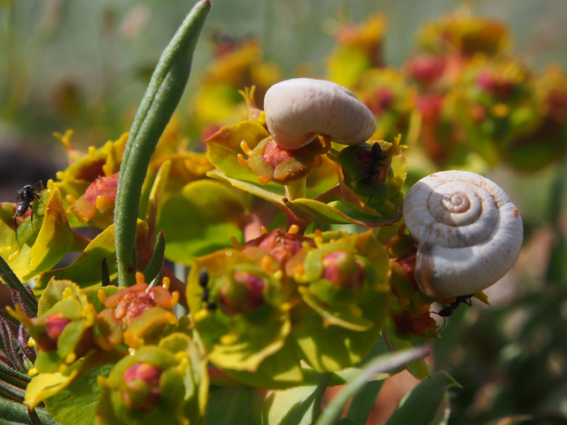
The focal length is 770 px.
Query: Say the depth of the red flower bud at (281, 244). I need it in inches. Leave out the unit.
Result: 2.8
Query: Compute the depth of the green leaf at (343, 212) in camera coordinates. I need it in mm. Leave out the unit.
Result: 79
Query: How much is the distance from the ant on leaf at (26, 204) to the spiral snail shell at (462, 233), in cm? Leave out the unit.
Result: 4.6
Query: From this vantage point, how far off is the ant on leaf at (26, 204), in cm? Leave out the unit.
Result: 8.4
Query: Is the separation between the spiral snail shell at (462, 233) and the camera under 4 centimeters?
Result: Nope
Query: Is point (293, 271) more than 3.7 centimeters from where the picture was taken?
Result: Yep
